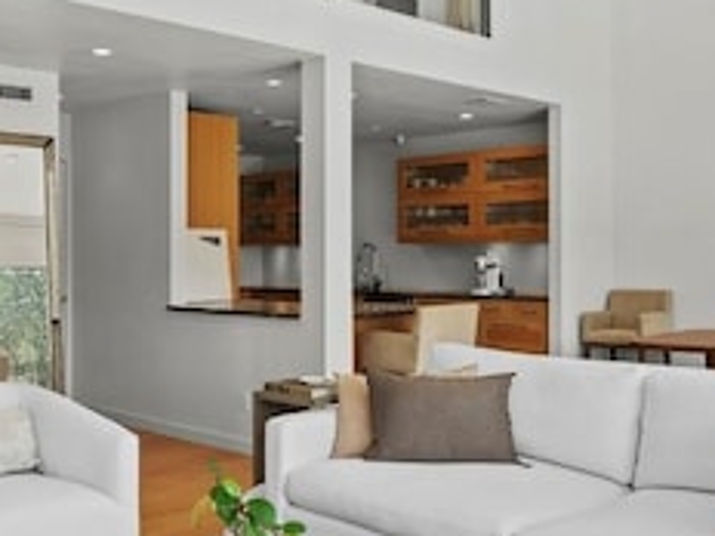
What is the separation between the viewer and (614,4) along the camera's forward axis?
7.54m

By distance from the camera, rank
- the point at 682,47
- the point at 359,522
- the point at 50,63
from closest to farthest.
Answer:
the point at 359,522 < the point at 50,63 < the point at 682,47

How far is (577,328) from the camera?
7224 mm

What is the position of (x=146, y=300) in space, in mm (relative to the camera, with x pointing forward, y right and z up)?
(7073, -1459, -225)

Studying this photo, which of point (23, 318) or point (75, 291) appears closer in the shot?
point (23, 318)

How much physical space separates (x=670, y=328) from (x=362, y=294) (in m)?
2.80

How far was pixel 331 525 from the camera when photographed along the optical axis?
140 inches

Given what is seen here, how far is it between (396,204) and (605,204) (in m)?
2.36

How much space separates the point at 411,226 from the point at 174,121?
2883mm

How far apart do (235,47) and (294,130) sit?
3.58 meters

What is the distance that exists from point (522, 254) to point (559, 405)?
199 inches

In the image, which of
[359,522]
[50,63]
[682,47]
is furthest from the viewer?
[682,47]

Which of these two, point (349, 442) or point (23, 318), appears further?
point (23, 318)

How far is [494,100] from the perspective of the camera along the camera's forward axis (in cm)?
681

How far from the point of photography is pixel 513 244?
865 centimetres

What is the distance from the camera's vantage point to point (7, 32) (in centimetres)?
494

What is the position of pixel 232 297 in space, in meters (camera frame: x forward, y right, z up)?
(7.36, -0.90, -0.21)

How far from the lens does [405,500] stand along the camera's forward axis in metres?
3.27

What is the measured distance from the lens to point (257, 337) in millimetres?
6174

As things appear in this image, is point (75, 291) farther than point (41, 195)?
Yes

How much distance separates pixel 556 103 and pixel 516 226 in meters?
1.31

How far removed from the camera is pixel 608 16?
24.7 ft

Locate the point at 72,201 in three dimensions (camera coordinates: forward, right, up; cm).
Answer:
(781, -217, 52)
